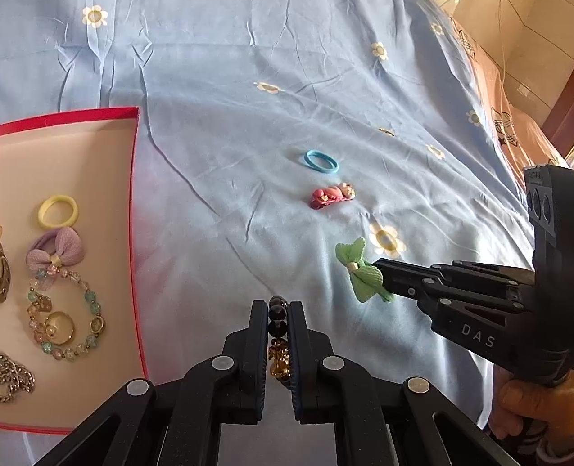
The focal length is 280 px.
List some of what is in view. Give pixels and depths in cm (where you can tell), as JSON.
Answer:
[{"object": "purple bow", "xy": [59, 254], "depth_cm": 14.2}, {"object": "red-rimmed tray", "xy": [97, 190], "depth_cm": 19.5}, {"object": "dark bead bracelet", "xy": [277, 326]}, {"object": "yellow ring", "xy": [58, 211]}]

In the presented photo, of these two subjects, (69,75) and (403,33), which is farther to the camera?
(403,33)

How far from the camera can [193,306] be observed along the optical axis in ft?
0.560

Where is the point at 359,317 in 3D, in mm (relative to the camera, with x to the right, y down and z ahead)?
(54, 62, 194)

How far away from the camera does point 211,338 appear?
0.527 feet

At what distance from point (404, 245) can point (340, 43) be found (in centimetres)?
47.5

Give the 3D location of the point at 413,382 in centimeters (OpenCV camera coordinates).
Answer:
(3.6, 4.2, 6.4)

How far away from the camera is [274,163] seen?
0.297m

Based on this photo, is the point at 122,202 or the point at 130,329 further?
the point at 122,202

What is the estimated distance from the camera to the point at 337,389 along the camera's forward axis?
0.217 feet

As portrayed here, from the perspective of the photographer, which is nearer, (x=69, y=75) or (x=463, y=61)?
(x=69, y=75)

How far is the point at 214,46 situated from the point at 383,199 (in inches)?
14.91

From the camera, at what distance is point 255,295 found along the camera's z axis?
0.618 ft

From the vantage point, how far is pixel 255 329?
0.091 m

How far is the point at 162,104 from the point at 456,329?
0.370 metres

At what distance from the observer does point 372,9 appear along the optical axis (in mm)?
486

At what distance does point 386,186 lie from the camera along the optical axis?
32.5 centimetres

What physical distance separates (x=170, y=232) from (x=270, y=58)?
397mm
